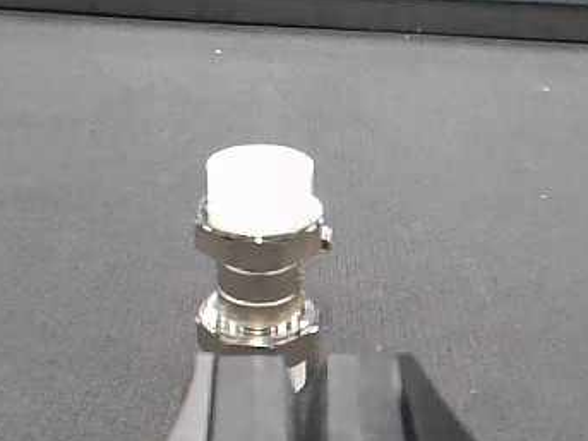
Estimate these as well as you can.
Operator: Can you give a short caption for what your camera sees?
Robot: A shiny fitting with a white top stands on a dark surface in front of the gripper.
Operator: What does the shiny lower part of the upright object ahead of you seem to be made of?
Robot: It seems to be made of polished metal.
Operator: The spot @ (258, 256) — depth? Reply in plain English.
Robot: 11.3 in, roughly.
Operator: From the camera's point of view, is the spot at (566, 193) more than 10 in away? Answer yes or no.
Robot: Yes
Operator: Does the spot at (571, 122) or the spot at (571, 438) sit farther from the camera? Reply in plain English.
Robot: The spot at (571, 122) sits farther back.
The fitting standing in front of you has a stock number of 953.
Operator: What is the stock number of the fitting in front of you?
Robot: 953
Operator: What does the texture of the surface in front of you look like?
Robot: It has a fine, woven-looking texture with a few pale specks.
